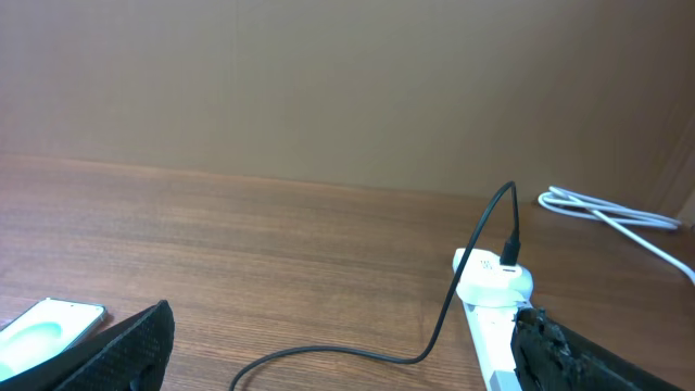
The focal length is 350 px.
wrist-cam end effector alignment to the phone (centimeters): 25.6 to the left, then 16.1 down
the phone distance along gripper axis (centimeters): 15.8
